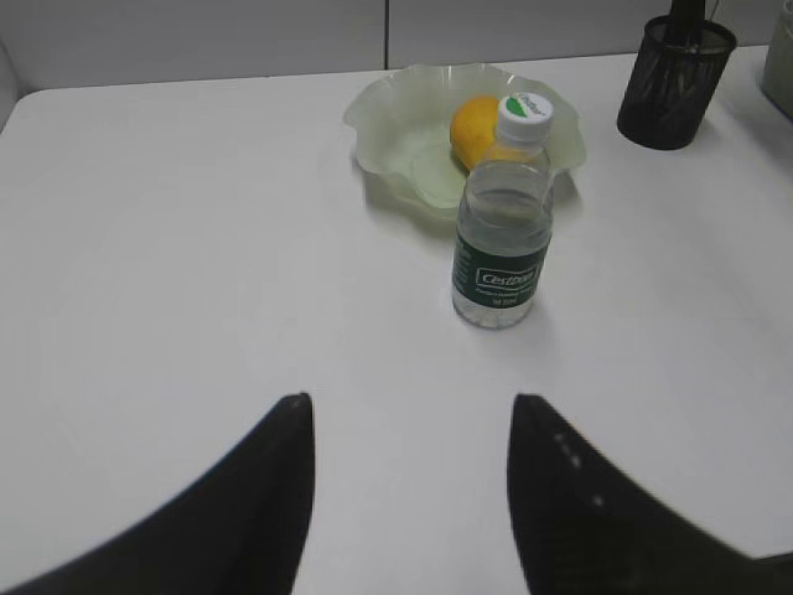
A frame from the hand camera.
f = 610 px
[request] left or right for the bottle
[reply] right
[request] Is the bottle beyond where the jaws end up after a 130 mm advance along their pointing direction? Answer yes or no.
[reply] yes
